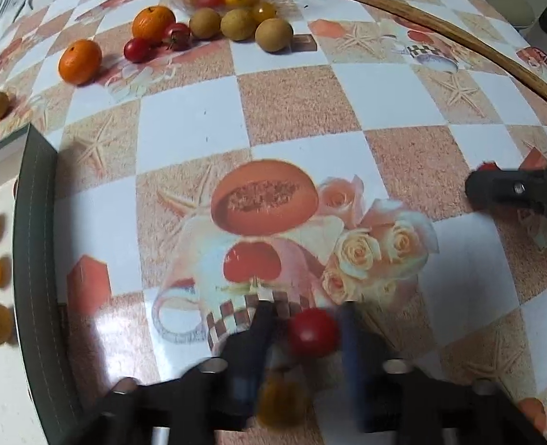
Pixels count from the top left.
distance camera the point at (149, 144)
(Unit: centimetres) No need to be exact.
I'd say 16 cm.
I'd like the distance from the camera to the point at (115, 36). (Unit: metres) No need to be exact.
The depth is 0.21 m.
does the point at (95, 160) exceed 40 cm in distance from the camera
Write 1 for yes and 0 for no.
0
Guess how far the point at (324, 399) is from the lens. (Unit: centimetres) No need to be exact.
Approximately 11 cm.
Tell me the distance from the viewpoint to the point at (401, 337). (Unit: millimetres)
Approximately 123 mm.
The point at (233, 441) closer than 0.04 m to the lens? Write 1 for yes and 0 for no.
0
